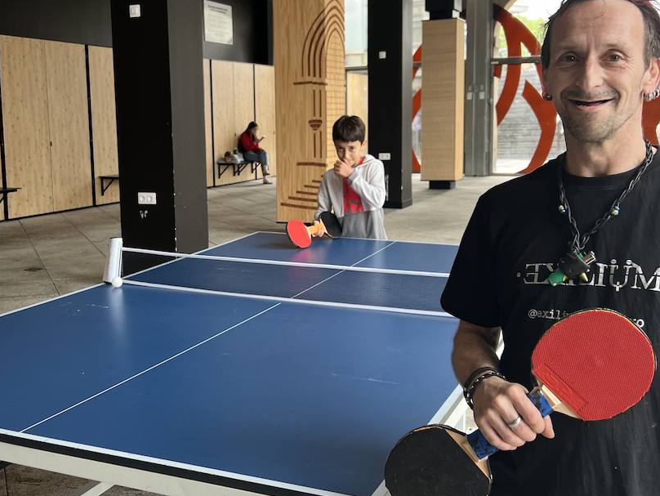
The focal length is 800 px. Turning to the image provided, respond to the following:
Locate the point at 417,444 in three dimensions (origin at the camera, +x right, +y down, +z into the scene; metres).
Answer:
(0.13, 0.29, 1.21)

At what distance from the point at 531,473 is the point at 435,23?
1423 centimetres

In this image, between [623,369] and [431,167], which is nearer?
[623,369]

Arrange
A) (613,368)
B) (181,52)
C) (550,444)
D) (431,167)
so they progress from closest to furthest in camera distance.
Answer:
1. (613,368)
2. (550,444)
3. (181,52)
4. (431,167)

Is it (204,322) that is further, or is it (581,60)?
(204,322)

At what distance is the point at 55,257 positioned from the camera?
836cm

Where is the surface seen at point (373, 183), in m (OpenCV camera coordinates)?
(0.25, -0.38, 4.75)

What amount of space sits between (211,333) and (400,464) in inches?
59.7

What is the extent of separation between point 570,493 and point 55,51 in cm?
1205

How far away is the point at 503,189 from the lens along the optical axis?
57.7 inches

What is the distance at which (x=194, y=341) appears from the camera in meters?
2.56

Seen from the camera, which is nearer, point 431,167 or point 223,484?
point 223,484

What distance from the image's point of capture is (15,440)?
5.72 feet

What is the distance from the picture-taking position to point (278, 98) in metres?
10.3

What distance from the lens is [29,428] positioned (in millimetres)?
1807

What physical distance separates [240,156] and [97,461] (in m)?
15.7

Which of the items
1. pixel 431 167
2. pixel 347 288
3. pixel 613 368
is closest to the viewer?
pixel 613 368

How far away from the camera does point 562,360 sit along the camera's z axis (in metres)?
1.13

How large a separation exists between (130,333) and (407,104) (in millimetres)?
10062

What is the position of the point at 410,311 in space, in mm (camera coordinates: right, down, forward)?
(284, 228, 2910)

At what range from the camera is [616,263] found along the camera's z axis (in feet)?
4.19

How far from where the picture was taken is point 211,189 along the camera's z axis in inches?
633

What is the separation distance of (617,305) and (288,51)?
30.3 feet
